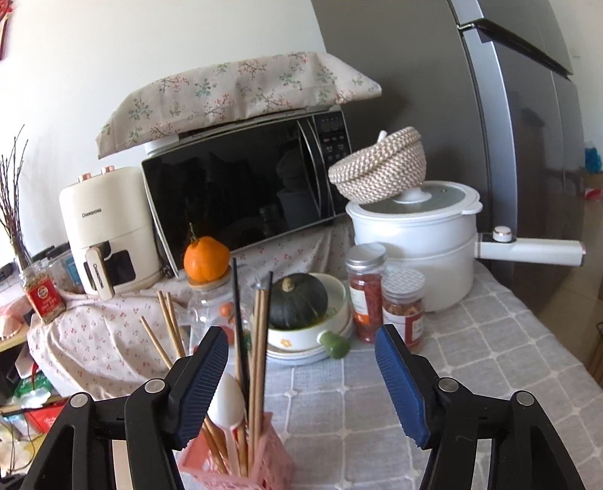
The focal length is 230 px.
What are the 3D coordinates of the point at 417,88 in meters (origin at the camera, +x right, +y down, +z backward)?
(0.279, -0.398, -0.538)

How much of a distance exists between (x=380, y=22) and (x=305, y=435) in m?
0.89

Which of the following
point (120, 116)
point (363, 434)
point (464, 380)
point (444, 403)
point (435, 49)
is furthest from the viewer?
point (435, 49)

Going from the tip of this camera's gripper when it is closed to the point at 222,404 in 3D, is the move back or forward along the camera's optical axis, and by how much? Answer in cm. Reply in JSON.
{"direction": "forward", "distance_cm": 6.4}

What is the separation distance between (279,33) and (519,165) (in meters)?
0.84

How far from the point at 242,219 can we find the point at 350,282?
291mm

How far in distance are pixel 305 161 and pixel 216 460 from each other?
55.8cm

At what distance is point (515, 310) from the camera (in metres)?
0.35

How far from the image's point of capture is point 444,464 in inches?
1.71

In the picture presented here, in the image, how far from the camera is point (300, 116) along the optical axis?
53.6 centimetres

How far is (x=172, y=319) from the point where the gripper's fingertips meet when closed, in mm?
148

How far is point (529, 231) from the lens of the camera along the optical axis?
0.47m

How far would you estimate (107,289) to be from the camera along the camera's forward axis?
0.47 m

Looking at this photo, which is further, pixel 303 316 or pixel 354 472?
pixel 303 316

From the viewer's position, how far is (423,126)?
0.58m

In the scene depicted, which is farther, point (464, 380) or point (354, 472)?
point (464, 380)

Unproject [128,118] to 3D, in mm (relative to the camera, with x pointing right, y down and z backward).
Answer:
(-313, -243, -378)

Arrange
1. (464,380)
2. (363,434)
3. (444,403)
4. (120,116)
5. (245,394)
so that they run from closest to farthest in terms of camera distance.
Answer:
(444,403), (245,394), (363,434), (464,380), (120,116)

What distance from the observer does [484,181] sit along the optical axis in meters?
0.48

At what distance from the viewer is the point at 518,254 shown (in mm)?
346

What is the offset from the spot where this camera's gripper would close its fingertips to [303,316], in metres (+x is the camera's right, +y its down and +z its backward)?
(0.000, 0.051, -0.247)

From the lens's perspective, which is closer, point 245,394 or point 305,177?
point 245,394

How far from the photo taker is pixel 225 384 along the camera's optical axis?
0.657 ft

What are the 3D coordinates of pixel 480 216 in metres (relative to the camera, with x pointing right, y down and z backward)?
(0.398, -0.083, -0.521)

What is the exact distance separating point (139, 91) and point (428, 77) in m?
0.62

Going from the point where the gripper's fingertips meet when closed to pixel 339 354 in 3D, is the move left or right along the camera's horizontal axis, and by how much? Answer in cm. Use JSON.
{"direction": "right", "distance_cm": 4.6}

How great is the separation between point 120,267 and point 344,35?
91.3cm
